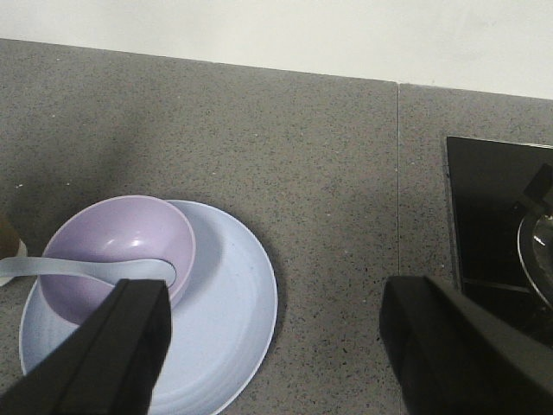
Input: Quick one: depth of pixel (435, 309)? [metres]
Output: 0.098 m
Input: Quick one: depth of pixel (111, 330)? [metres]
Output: 0.087 m
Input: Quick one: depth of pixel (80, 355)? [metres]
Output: 0.080 m
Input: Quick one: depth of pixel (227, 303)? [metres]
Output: 0.400 m
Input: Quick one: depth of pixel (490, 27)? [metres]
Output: 0.533 m
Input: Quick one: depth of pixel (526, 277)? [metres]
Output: 0.429 m
